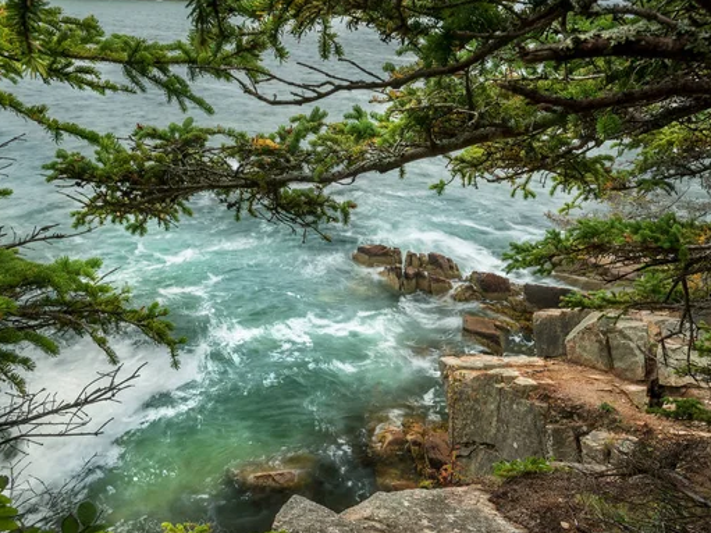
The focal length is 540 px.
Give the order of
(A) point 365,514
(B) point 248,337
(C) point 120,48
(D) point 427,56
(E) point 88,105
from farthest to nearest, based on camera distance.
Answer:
1. (E) point 88,105
2. (B) point 248,337
3. (A) point 365,514
4. (C) point 120,48
5. (D) point 427,56

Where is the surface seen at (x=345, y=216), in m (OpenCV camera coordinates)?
(-0.10, -0.55, 5.93)

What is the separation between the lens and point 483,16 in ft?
8.66

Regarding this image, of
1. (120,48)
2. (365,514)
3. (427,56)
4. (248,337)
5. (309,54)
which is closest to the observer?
(427,56)

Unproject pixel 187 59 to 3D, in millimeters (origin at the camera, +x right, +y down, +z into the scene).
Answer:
(-1535, -1895, 4955)

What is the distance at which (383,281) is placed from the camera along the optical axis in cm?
1773

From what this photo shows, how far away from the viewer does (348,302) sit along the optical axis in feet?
54.6

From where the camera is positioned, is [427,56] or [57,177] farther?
[57,177]

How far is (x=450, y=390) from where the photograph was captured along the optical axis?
9.84 m

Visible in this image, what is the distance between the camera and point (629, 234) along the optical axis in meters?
3.63

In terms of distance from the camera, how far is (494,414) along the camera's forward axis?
9277mm

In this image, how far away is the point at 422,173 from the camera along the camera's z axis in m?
26.9

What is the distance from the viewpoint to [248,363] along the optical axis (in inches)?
537

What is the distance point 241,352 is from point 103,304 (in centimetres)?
953

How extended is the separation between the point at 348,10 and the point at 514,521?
5.60 m

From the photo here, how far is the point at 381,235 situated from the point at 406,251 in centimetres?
156

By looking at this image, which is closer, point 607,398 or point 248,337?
point 607,398

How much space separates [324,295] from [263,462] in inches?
279

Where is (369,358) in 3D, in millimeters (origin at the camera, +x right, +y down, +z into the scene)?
(373, 2420, 14087)

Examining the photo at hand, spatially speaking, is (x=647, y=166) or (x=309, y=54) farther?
(x=309, y=54)

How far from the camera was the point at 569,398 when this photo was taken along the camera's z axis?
867 centimetres

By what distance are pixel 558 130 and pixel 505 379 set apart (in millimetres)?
5928

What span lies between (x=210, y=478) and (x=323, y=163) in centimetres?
797
